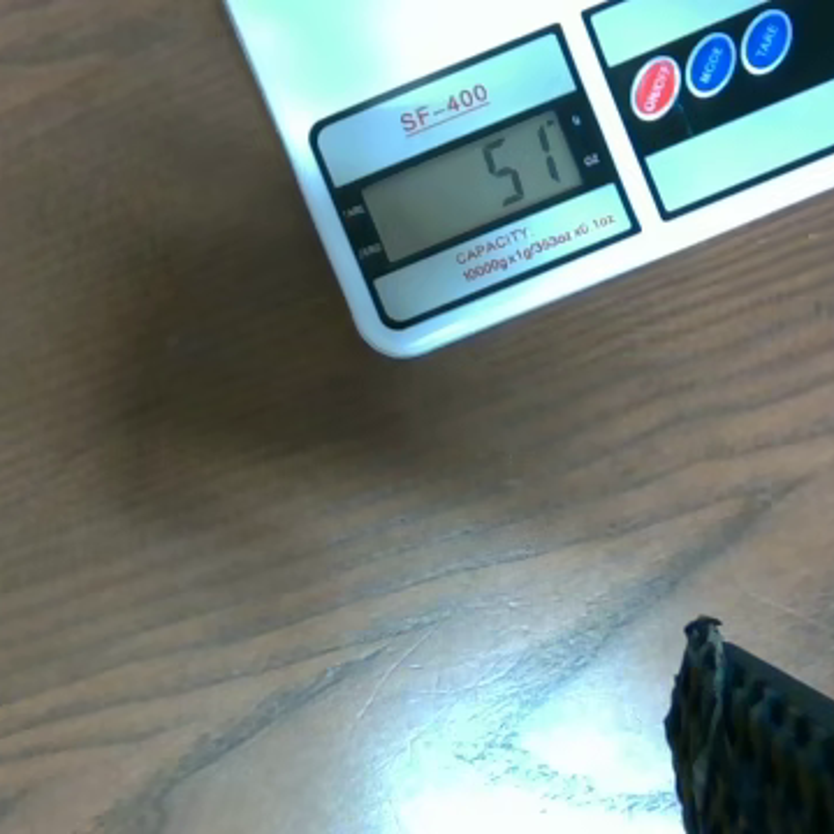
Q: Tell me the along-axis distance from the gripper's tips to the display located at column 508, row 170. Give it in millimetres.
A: About 121 millimetres
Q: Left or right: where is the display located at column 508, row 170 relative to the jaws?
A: Right
